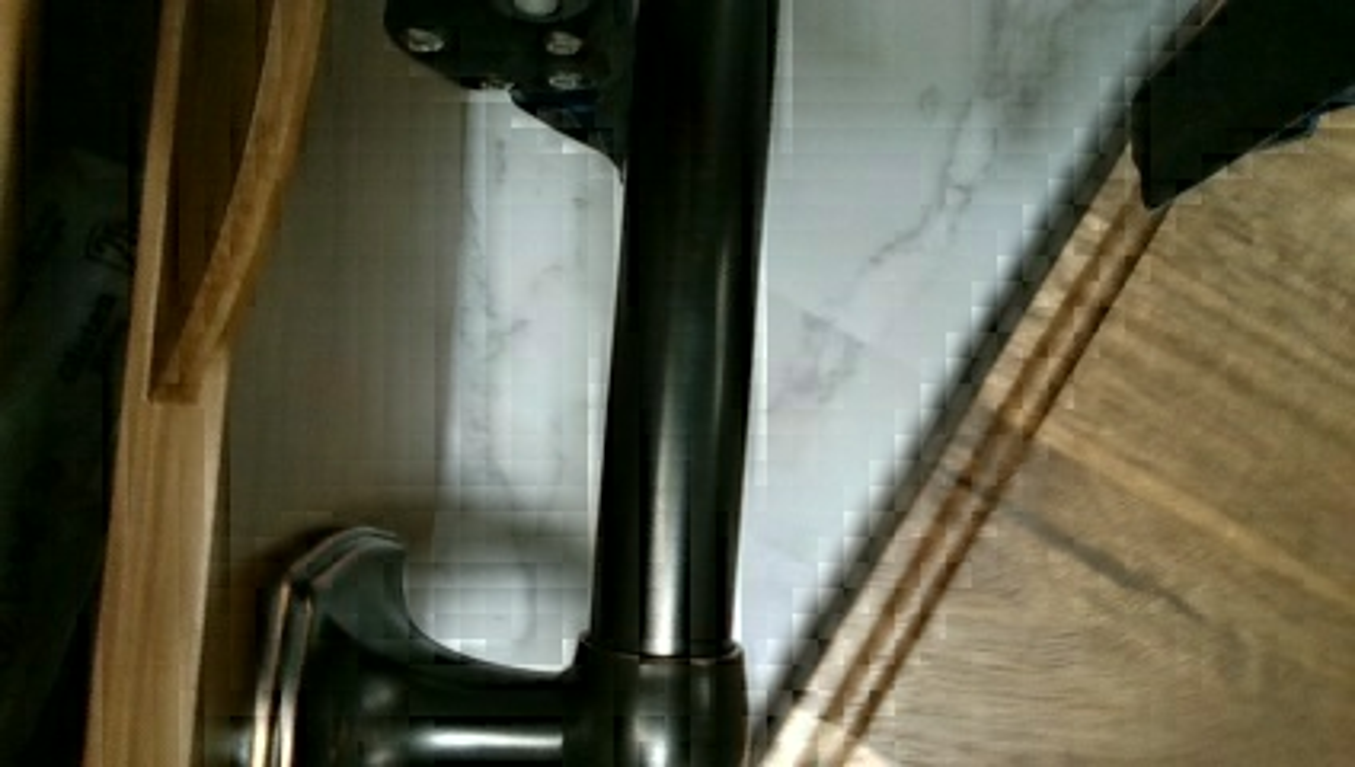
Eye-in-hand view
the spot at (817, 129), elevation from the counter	0mm.
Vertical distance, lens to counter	222mm.
